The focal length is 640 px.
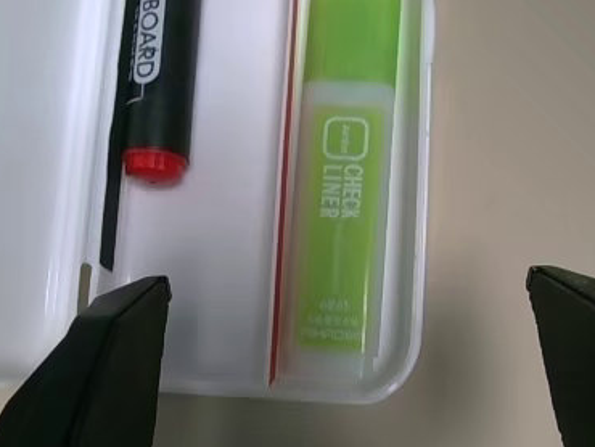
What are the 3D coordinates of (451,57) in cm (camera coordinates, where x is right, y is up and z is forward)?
(4.4, 4.8, 18.7)

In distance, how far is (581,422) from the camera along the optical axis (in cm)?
9.6

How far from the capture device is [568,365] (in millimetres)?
101

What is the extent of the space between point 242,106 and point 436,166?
57 millimetres

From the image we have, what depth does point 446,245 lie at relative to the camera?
0.174 m

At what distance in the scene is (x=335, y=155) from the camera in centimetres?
16.6

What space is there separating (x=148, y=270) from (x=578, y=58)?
13.5 centimetres

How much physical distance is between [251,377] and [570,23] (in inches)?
5.34

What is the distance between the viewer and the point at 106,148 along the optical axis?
17.1 cm

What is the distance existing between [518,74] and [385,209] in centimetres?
5.9

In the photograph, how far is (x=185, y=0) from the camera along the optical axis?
0.591 ft

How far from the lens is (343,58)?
0.569ft

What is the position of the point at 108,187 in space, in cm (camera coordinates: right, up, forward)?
(-5.0, 0.9, 17.0)

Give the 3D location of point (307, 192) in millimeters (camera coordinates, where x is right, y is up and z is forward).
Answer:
(3, 8, 165)

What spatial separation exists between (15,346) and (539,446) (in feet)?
0.436

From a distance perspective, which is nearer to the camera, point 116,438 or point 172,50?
point 116,438

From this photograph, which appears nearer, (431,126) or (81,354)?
(81,354)

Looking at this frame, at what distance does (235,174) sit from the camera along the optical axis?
0.179 m

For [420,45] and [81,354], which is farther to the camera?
[420,45]

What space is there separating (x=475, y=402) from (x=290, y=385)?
4.9 cm

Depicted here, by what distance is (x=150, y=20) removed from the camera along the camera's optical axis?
17.6 centimetres
